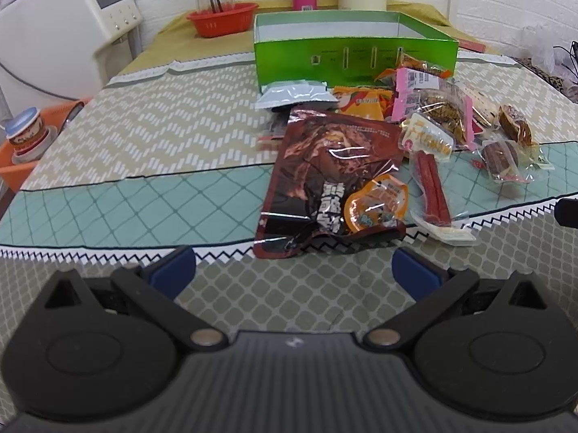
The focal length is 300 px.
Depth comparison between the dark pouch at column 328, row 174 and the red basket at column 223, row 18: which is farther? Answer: the red basket
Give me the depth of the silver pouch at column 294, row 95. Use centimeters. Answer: 28 centimeters
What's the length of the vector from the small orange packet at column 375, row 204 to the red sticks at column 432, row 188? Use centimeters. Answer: 6 centimeters
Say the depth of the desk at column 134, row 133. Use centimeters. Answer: 31 centimeters
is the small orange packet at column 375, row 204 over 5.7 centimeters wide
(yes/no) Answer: no
